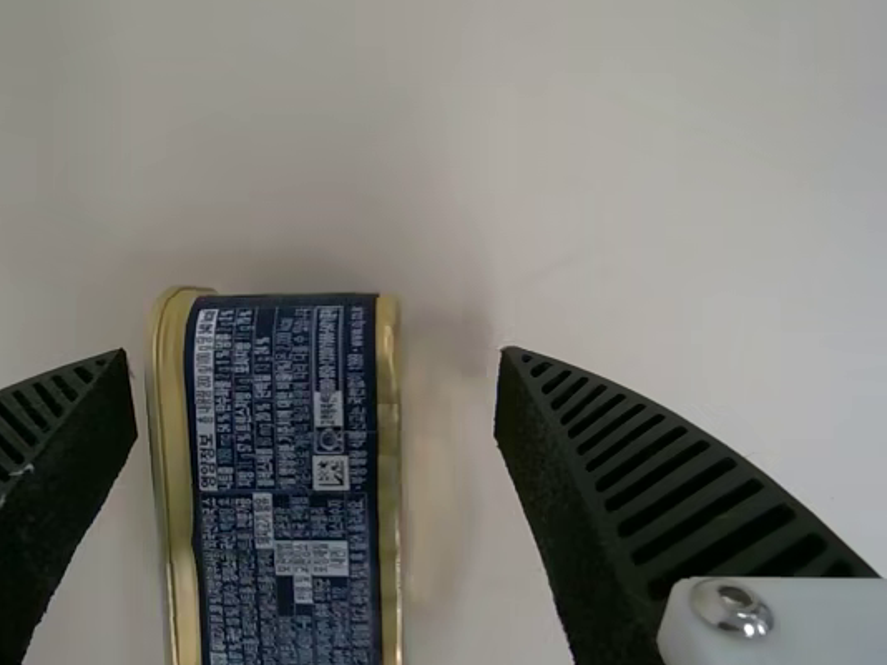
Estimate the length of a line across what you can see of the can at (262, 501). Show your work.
True span ≈ 5.3 cm
Edges: (156, 504), (398, 498)
Span in the image = √((398 - 156)² + (504 - 498)²) = 242 px
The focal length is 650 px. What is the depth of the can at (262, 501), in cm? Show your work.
Depth = focal length · true span / span in the image = 650 · 5.3 / 242 = 14.2 cm
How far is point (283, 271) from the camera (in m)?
0.194
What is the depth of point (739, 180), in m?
0.179
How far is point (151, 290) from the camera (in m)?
0.202
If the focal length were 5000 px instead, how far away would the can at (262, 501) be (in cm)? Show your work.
Depth = focal length · true span / span in the image = 5000 · 5.3 / 242 = 109.5 cm
